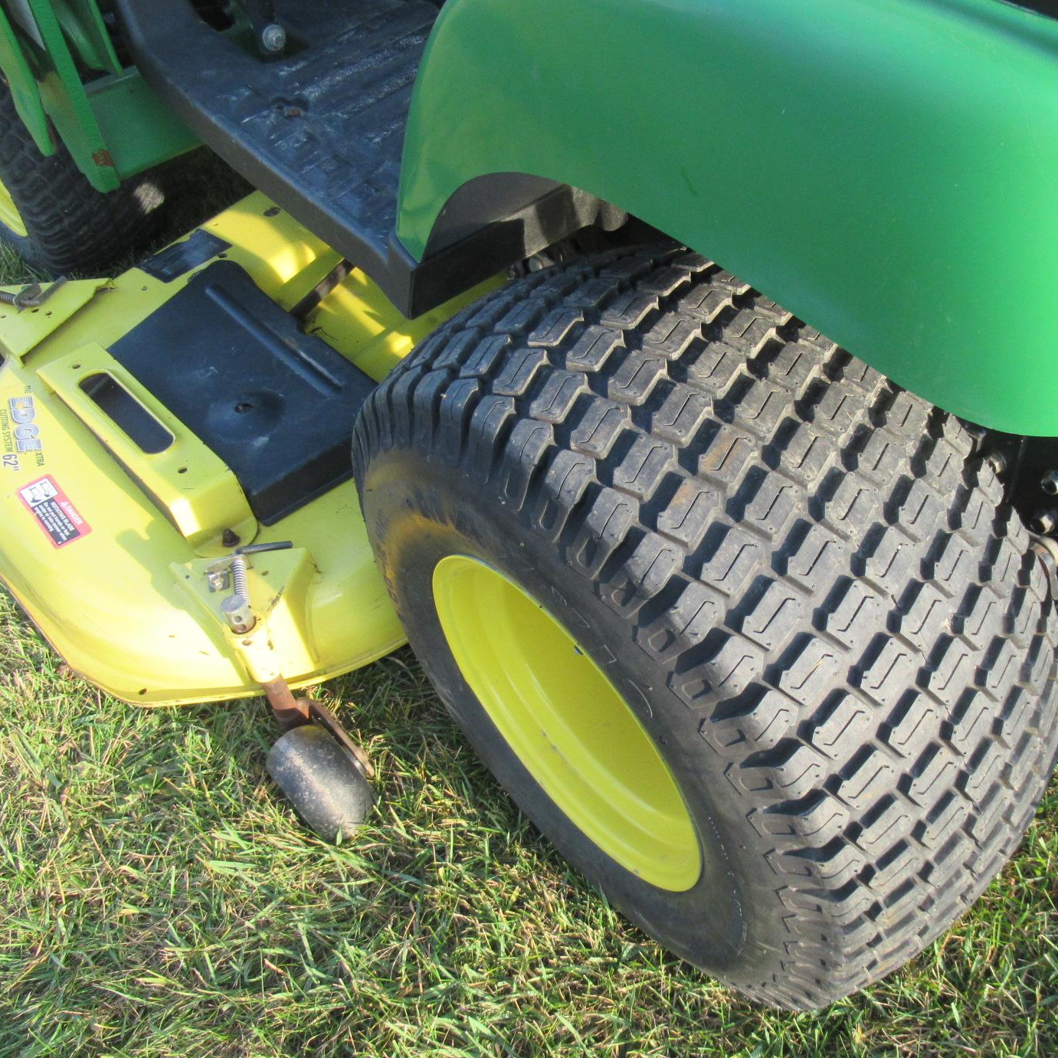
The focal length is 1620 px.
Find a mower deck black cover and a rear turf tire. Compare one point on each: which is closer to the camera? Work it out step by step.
Mower deck black cover: pixel (250, 386), depth ≈ 187.2 cm
Rear turf tire: pixel (736, 600), depth ≈ 124.0 cm
Compare the depths: 124.0 < 187.2
Closer to the camera: rear turf tire
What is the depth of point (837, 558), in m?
1.253
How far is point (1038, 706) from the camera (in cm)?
136.4
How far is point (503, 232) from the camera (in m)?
1.424
